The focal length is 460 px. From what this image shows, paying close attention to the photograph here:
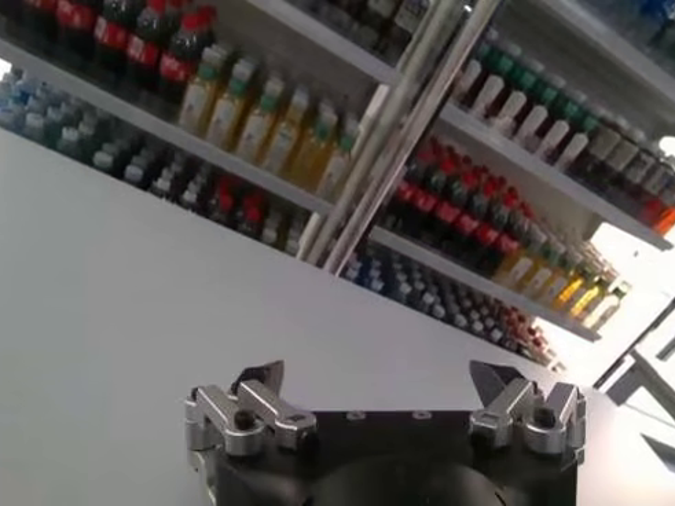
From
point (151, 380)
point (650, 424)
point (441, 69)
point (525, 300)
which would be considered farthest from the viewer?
point (650, 424)

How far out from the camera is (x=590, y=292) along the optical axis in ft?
4.46

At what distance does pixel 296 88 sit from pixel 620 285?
1137 mm

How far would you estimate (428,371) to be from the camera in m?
0.58

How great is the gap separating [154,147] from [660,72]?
136.8cm

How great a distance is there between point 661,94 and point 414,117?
30.00 inches

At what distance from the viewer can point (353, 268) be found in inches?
51.57

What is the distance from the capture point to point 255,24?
1288mm

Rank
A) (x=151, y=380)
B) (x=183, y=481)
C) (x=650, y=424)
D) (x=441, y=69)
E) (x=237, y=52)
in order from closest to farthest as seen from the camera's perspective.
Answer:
(x=183, y=481) → (x=151, y=380) → (x=441, y=69) → (x=237, y=52) → (x=650, y=424)

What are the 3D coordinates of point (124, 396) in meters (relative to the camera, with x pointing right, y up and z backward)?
(-0.159, -0.107, -0.341)

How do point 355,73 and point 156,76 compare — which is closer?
point 156,76

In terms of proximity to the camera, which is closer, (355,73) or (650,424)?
(355,73)

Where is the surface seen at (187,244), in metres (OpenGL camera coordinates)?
(-0.180, 0.011, -0.551)

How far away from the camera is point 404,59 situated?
1.09 m

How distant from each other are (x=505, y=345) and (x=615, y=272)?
16.39 inches

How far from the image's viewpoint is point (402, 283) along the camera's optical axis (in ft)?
4.40

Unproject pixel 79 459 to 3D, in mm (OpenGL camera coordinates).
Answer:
(-164, -131, -288)

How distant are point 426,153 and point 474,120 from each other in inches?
5.70

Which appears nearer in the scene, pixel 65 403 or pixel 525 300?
pixel 65 403

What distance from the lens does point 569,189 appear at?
1.22 m

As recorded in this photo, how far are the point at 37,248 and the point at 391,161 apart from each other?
75.4 cm

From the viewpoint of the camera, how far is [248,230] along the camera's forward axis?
1.18 metres

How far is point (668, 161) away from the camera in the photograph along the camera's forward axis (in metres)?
1.24
